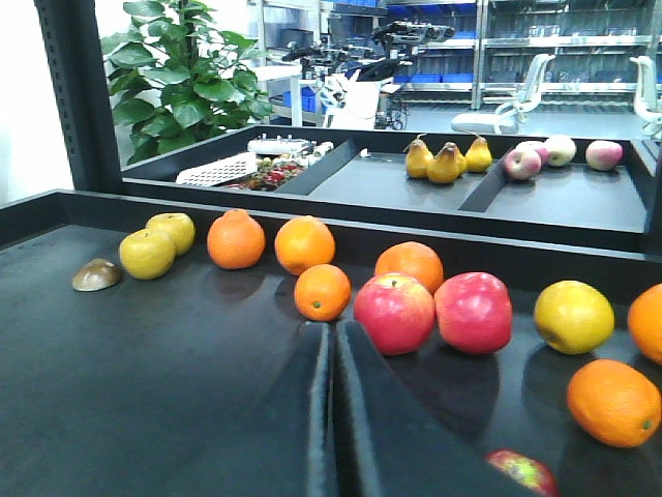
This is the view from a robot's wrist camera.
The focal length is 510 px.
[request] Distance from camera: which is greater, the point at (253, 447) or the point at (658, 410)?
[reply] point at (658, 410)
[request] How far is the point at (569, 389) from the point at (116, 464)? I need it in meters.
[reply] 0.417
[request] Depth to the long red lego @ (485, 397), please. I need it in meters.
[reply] long red lego not visible
